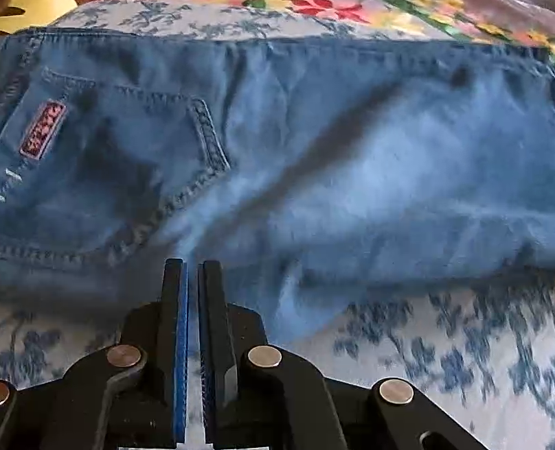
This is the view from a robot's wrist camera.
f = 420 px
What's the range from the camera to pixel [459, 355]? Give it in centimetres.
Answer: 16.3 centimetres
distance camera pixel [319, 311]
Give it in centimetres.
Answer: 17.4 centimetres
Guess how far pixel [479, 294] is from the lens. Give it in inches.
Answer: 7.2 inches
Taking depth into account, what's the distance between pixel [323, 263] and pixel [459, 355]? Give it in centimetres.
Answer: 7.3 centimetres
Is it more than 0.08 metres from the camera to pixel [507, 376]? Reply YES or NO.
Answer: YES
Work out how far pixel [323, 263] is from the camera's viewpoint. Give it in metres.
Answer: 0.174 metres
